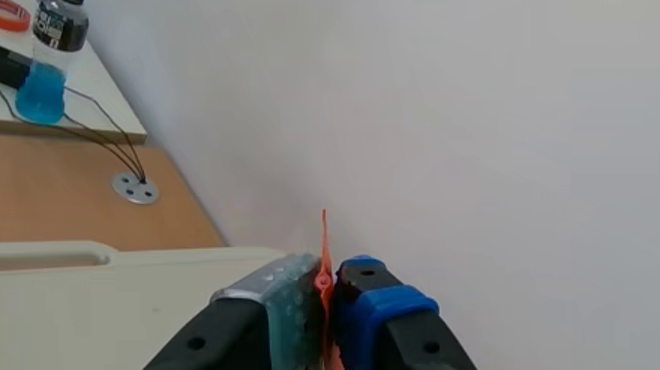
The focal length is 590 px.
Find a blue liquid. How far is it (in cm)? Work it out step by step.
Position in the image: (41, 92)
Edges: (34, 120), (52, 66)
Apparent size = sqrt((52 - 34)^2 + (120 - 66)^2) = 57 px
Actual size: about 9.0 cm
Depth = focal length * actual size / apparent size = 590 * 9.0 / 57 = 93.2 cm
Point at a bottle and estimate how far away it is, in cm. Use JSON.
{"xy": [60, 24], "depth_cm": 83.3}
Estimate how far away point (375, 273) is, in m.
0.118
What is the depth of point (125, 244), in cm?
85.4
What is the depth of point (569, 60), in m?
0.592
